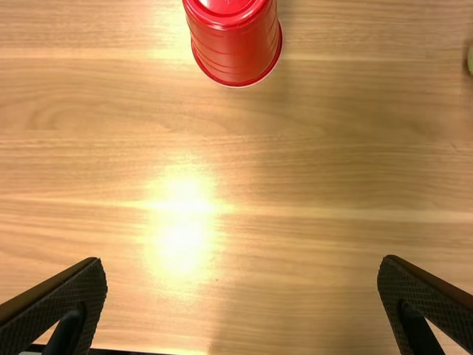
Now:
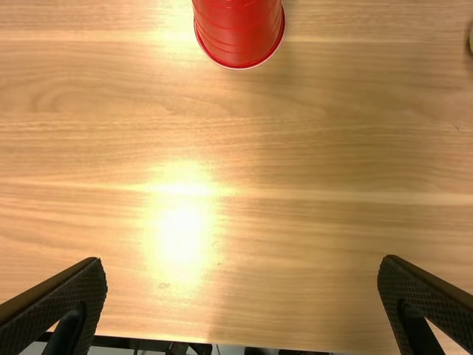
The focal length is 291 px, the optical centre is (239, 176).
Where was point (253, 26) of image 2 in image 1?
[249, 51]
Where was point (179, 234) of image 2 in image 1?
[178, 250]
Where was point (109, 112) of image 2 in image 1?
[107, 129]
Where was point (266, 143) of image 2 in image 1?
[263, 161]
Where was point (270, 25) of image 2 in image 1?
[267, 47]
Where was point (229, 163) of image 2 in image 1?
[227, 180]
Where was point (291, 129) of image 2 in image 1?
[289, 147]
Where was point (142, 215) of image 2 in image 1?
[140, 232]
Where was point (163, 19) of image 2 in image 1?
[160, 37]
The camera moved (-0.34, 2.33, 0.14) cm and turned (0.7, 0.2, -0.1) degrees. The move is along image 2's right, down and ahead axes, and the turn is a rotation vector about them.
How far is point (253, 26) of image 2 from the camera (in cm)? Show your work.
Same point in image 1: (249, 51)
Lens distortion: small
With the camera's turn undone = (249, 51) rotated by (-0.7, -0.2, 0.1) degrees = (248, 55)
Disparity in y = 55 - 26 = 29 px
Pixels from centre = 55 - 176 = -121 px
Depth = (focal length * move down - pixels from centre * move ahead) / disparity = (291 * 2.33 - (-121) * 0.14) / 29 = (678.03 - (-16.94)) / 29 = 694.97 / 29 = 24.0 cm
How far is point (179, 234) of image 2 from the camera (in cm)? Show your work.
Same point in image 1: (178, 250)
Lens distortion: small
With the camera's turn undone = (178, 250) rotated by (-0.7, -0.2, 0.1) degrees = (177, 254)
Disparity in y = 254 - 234 = 20 px
Pixels from centre = 254 - 176 = 78 px
Depth = (focal length * move down - pixels from centre * move ahead) / disparity = (291 * 2.33 - 78 * 0.14) / 20 = (678.03 - 10.92) / 20 = 667.11 / 20 = 33.4 cm
